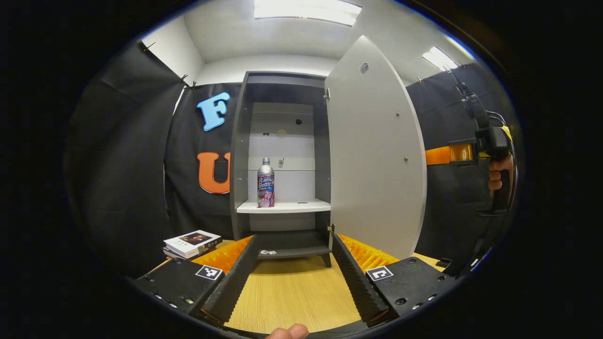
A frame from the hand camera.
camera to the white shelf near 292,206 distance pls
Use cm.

52.8 cm.

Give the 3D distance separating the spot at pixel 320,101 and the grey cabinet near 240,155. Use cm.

46.9 cm.

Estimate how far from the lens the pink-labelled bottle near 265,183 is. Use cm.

51.8 cm.

